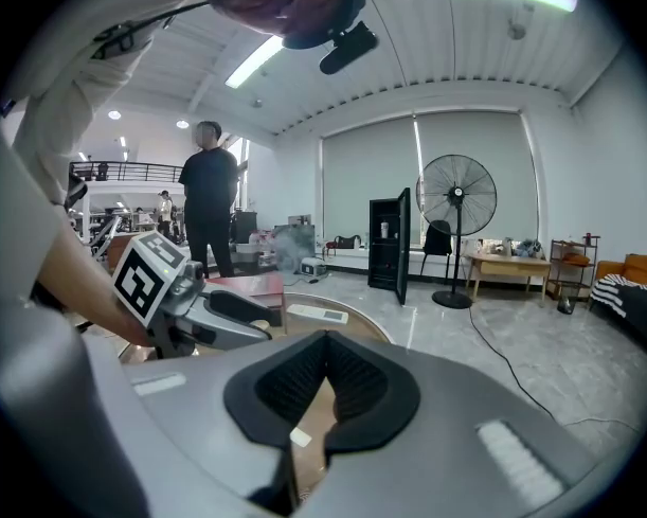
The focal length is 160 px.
1. Which is closer to where the photo was taken from, pixel (302, 212) or pixel (353, 304)?
pixel (353, 304)
2. Tell me the distance between the camera and pixel (305, 209). Answer in meters. Round it. Leave out the unit.
3.0
3. Pixel (376, 284) is how far from the camera? Answer in meters. Round it. Leave out the unit.
1.9
4. Range to pixel (245, 188)? Answer in meters. Round it. Leave out the unit.
4.5
5. Estimate the distance from the camera to pixel (339, 263). Answer in meters. Round it. Leave out the unit.
2.7
6. What's the camera's distance to pixel (325, 146)? Answer in meters. Round it. Leave out the unit.
2.7
